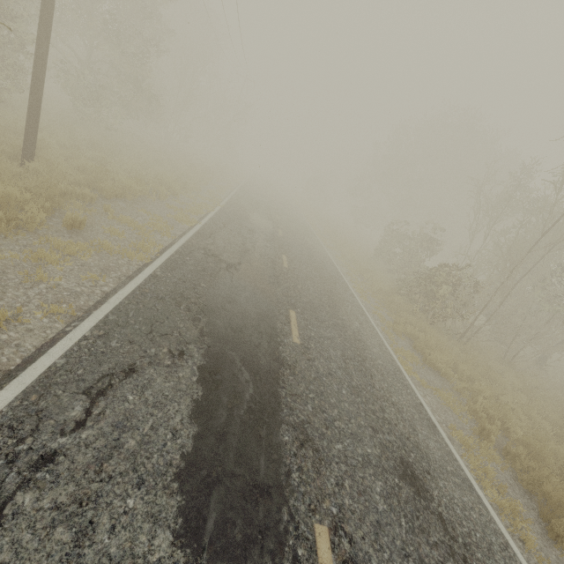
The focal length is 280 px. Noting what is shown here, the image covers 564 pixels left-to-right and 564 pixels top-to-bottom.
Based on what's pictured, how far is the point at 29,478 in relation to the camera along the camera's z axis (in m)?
2.45

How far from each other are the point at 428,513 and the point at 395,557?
1137 millimetres

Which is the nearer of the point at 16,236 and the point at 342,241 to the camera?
the point at 16,236

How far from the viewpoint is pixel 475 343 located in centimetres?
1509

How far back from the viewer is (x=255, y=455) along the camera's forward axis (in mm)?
3545

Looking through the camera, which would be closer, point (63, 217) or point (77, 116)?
point (63, 217)

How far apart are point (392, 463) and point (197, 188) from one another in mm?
15996

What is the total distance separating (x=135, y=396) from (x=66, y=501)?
1.21 meters

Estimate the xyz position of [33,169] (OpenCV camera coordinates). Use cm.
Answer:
(-761, -344, 862)

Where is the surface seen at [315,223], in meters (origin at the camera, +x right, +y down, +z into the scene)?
(3.74, -6.46, 31.06)

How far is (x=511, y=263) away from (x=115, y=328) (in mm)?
15250

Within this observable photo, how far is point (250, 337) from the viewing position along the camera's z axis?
5723 millimetres

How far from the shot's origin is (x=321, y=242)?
20.5 metres

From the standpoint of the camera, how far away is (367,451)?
14.8ft

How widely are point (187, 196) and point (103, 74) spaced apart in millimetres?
10304

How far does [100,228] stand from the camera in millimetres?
7355

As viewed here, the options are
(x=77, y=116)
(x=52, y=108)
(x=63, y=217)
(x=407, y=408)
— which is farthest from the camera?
(x=77, y=116)

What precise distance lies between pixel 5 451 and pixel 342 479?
12.2 ft

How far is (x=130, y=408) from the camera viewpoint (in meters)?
3.38

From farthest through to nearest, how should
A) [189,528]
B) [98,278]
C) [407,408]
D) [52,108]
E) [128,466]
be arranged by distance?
[52,108] → [407,408] → [98,278] → [128,466] → [189,528]

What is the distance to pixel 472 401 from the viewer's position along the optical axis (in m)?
8.72

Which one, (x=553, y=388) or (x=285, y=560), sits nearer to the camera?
(x=285, y=560)
